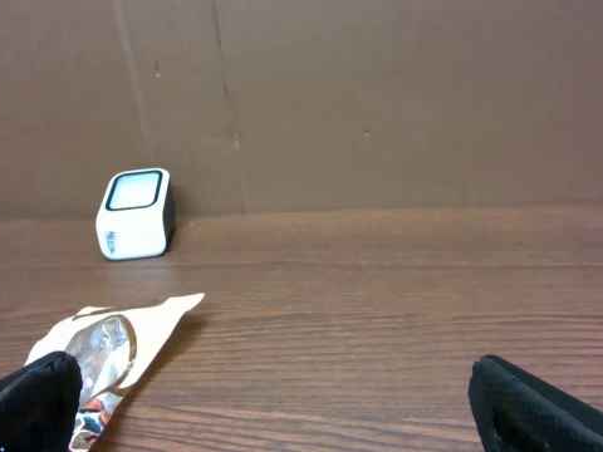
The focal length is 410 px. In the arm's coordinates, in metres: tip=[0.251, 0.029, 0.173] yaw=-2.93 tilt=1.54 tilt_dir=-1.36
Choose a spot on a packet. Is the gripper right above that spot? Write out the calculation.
Packet: at (112, 338)
Where the gripper would land: below the image
Error right in the image ≈ -0.152 m
Error up in the image ≈ 0.190 m
Image right, in the arm's axes = (cos(yaw), sin(yaw)) = (cos(-2.93), sin(-2.93)) = (-0.978, -0.210)
Image up, in the arm's axes = (-sin(yaw), cos(yaw)) = (0.210, -0.978)
Move = error right × image right + error up × image up = -0.152 × (-0.978, -0.210) + 0.190 × (0.210, -0.978) = (0.189, -0.154) m
Goal = tip + move = (0.251, 0.029) + (0.189, -0.154) = (0.440, -0.125) m
Distance to move = √(0.189² + (-0.154)²) = 0.244 m
Lined up (within 0.02 m)? 0.244 ≥ 0.02, so no
